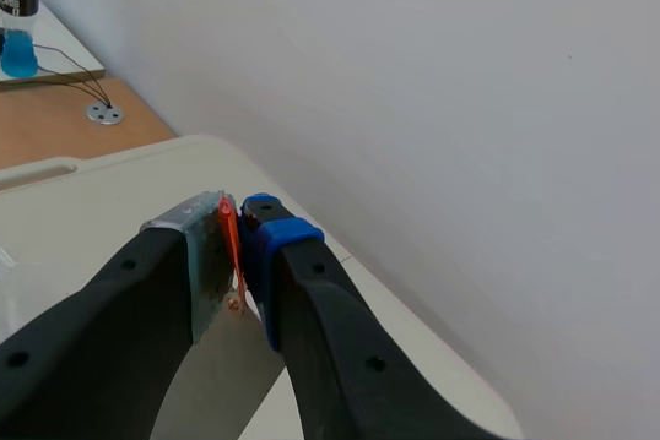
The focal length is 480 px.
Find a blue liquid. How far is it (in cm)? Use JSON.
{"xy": [20, 61], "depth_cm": 97.0}
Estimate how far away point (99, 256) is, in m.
0.477
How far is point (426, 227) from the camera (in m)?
0.678
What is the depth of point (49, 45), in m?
1.084
